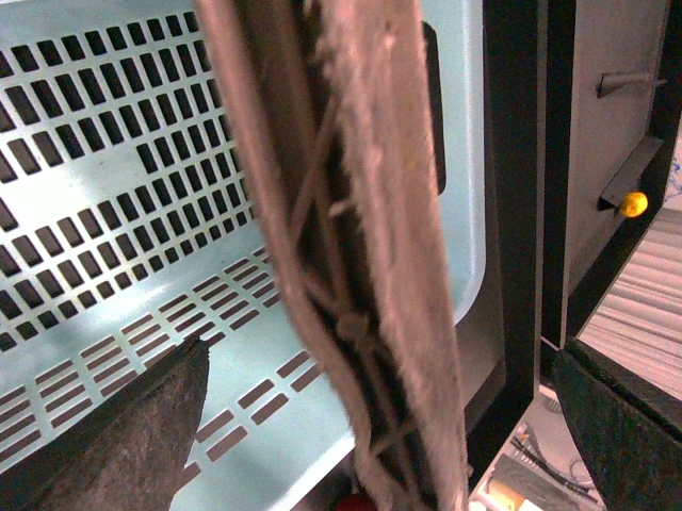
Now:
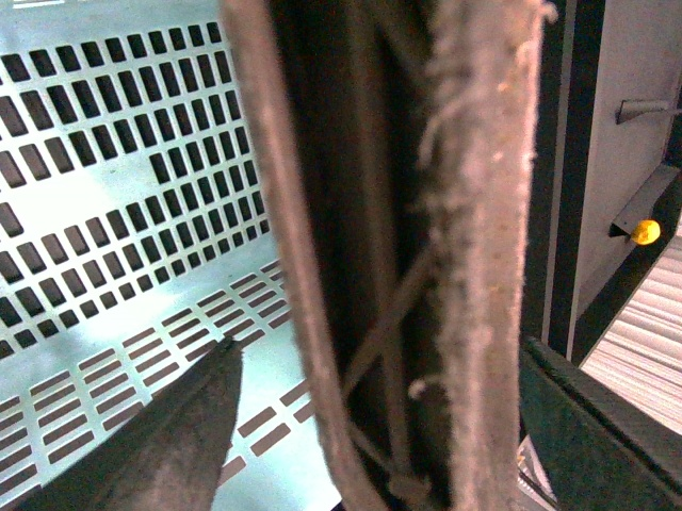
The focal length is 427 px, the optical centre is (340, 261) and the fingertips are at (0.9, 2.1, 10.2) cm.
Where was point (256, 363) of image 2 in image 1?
[252, 341]
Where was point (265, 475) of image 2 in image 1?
[266, 441]
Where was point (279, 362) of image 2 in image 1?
[274, 338]
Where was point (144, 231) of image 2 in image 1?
[136, 221]
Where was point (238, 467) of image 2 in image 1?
[240, 436]
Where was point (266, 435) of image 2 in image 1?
[265, 406]
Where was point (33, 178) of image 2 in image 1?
[24, 172]
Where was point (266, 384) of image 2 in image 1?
[263, 359]
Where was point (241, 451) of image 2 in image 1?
[242, 422]
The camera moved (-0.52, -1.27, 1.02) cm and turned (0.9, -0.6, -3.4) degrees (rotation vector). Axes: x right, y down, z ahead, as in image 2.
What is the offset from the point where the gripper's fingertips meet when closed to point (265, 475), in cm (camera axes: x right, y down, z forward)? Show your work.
Match in image 1: (266, 441)
Lens distortion: small
Corrected for the turn = (266, 441) rotated by (-0.9, 0.6, 3.4) degrees = (259, 444)
Parallax in y = 444 - 475 = -31 px
Pixels from centre = 444 - 261 = 183 px
Depth = (focal length * move down - pixels from centre * move ahead) / parallax = (427 * (-1.27) - 183 * 1.02) / (-31) = (-542.29 - 186.66) / (-31) = -728.95 / (-31) = 23.5 cm
Right of the camera = (x - centre x) * depth / focal length = (265 - 340) * 23.5 / 427 = -4.1 cm
Down from the camera = (y - centre y) * depth / focal length = (475 - 261) * 23.5 / 427 = 11.8 cm
From the fingertips = (right, down, depth) - fingertips = (-4.1, 11.8, 23.5) - (0.9, 2.1, 10.2) = (-5.0, 9.7, 13.3) cm
Between the fingers? no
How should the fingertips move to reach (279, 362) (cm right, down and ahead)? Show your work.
Match in image 1: (274, 338)
Lens distortion: small
Corrected for the turn = (274, 338) rotated by (-0.9, 0.6, 3.4) degrees = (274, 341)
Parallax in y = 341 - 362 = -21 px
Pixels from centre = 341 - 261 = 80 px
Depth = (focal length * move down - pixels from centre * move ahead) / parallax = (427 * (-1.27) - 80 * 1.02) / (-21) = (-542.29 - 81.6) / (-21) = -623.89 / (-21) = 29.7 cm
Right of the camera = (x - centre x) * depth / focal length = (279 - 340) * 29.7 / 427 = -4.2 cm
Down from the camera = (y - centre y) * depth / focal length = (362 - 261) * 29.7 / 427 = 7.0 cm
From the fingertips = (right, down, depth) - fingertips = (-4.2, 7.0, 29.7) - (0.9, 2.1, 10.2) = (-5.1, 4.9, 19.5) cm
Between the fingers? no
